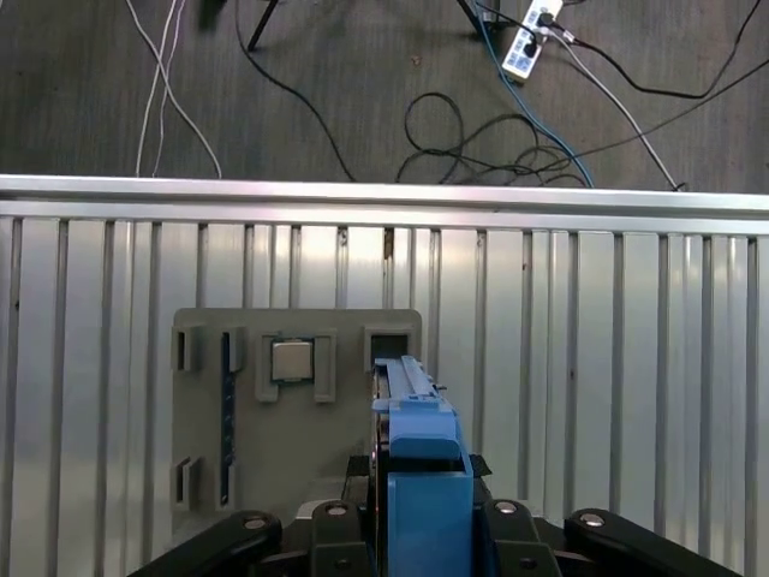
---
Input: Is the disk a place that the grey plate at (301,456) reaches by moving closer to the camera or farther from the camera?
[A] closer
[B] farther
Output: [A] closer
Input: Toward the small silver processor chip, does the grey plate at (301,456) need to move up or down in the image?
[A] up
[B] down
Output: [A] up
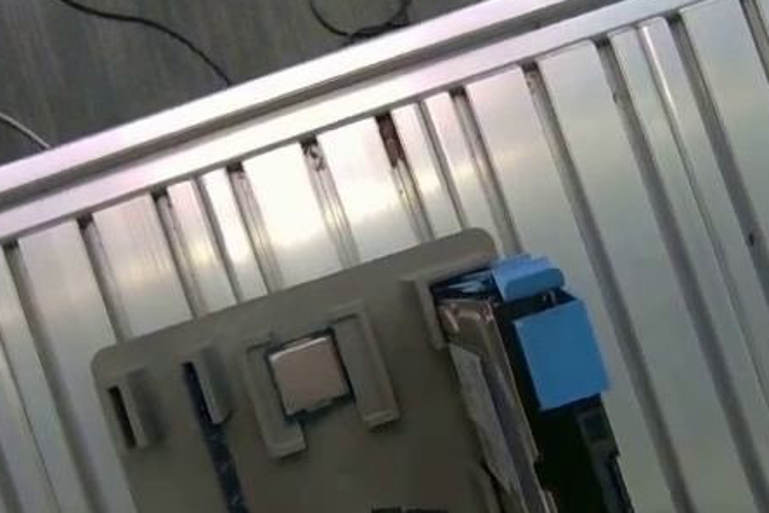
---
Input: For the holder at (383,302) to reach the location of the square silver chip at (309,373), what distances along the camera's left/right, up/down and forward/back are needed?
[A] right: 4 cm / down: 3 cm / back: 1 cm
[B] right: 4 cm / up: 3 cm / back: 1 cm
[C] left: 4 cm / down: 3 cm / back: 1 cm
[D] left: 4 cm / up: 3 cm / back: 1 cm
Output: [C] left: 4 cm / down: 3 cm / back: 1 cm
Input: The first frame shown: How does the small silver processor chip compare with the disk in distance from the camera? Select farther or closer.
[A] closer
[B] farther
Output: [B] farther
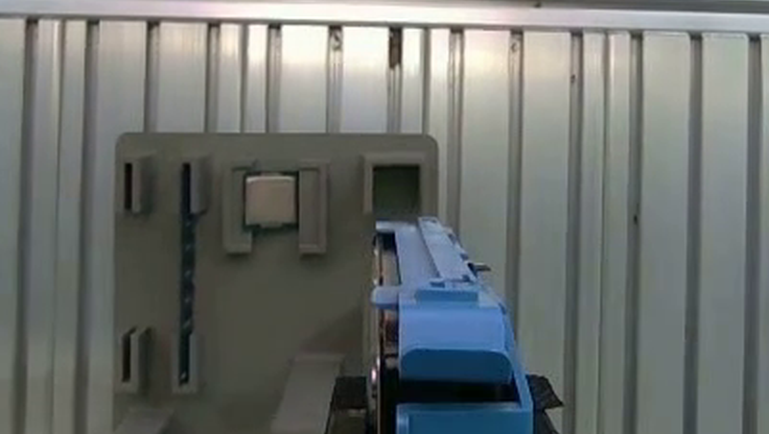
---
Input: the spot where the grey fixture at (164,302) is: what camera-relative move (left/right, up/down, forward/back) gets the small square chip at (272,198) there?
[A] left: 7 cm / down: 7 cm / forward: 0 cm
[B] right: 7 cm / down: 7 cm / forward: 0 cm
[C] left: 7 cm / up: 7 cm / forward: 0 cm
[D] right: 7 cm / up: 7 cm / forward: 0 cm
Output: [A] left: 7 cm / down: 7 cm / forward: 0 cm
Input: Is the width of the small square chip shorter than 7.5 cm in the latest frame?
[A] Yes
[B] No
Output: [A] Yes
